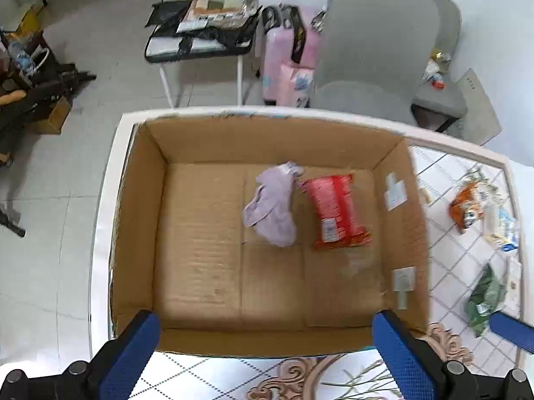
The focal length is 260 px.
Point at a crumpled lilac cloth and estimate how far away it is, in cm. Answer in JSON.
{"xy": [274, 209], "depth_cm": 32.1}
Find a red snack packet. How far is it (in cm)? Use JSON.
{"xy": [336, 211], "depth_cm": 33.1}
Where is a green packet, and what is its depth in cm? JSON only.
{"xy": [484, 299], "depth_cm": 33.0}
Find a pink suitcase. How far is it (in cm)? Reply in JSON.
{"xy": [290, 59], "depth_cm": 84.8}
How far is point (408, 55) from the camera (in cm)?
61.3
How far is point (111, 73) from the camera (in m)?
1.239
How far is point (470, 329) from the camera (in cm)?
34.6
